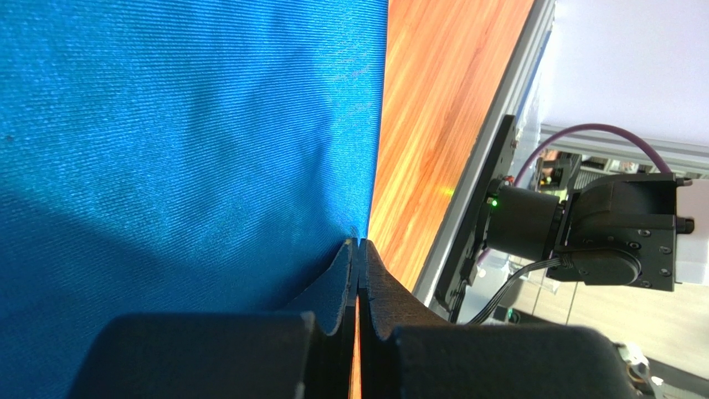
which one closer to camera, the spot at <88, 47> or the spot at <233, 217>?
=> the spot at <88, 47>
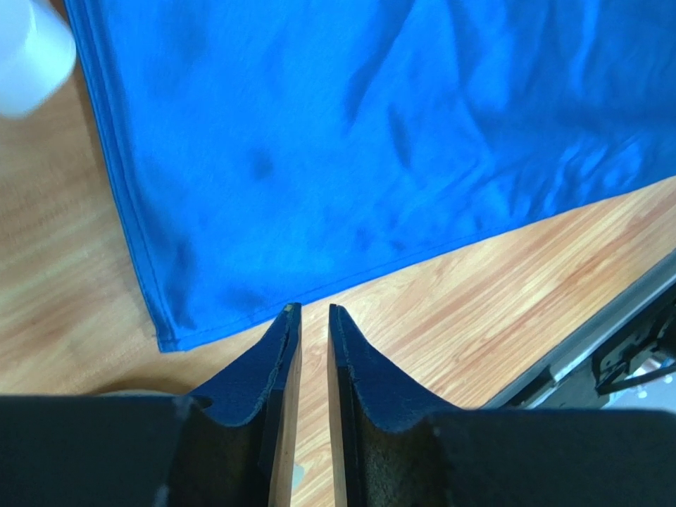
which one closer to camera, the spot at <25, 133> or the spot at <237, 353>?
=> the spot at <25, 133>
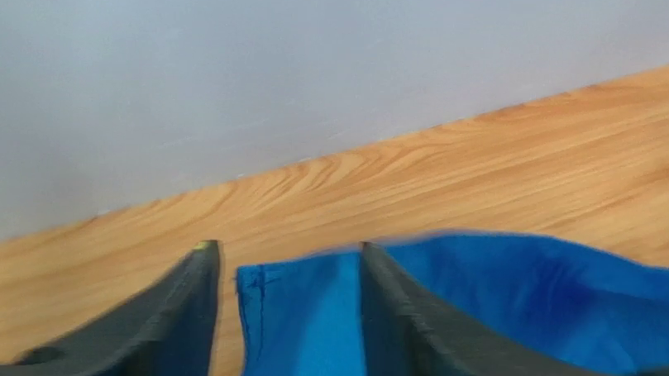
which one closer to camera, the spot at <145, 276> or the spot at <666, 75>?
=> the spot at <145, 276>
